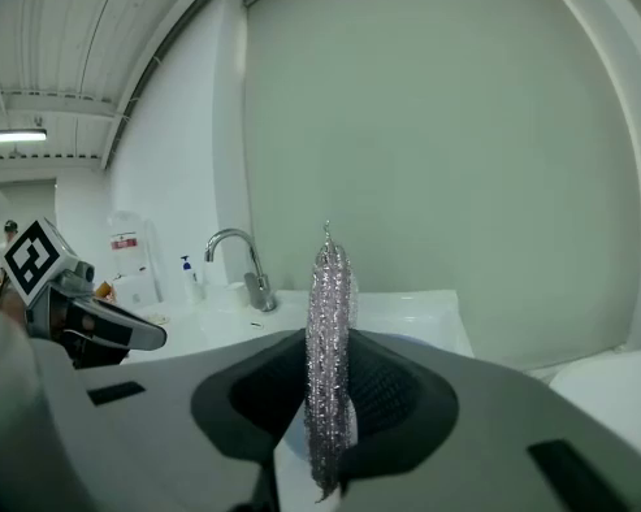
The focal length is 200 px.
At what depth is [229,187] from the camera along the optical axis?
753 millimetres

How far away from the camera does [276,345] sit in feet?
0.292

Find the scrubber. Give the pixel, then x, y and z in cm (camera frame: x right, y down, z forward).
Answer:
[329,342], at (0.4, 4.3, 9.5)

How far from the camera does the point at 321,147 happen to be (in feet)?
2.025

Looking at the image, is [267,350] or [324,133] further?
[324,133]

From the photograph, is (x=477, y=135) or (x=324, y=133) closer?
(x=477, y=135)

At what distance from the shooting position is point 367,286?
25.50 inches

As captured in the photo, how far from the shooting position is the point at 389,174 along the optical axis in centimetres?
53.7

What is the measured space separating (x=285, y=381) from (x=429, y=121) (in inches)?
26.07

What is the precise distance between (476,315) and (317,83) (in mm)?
966

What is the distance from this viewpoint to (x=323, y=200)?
0.658 m

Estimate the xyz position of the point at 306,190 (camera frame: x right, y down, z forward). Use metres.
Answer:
(-0.053, -0.236, 0.680)

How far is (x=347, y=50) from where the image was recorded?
0.482 m

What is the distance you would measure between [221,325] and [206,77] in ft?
3.543

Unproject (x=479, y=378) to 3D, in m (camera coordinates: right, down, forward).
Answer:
(0.052, 0.043, 0.050)

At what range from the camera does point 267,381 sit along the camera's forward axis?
7.2 cm

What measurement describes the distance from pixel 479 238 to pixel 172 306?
3.673ft

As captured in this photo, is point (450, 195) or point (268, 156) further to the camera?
point (268, 156)
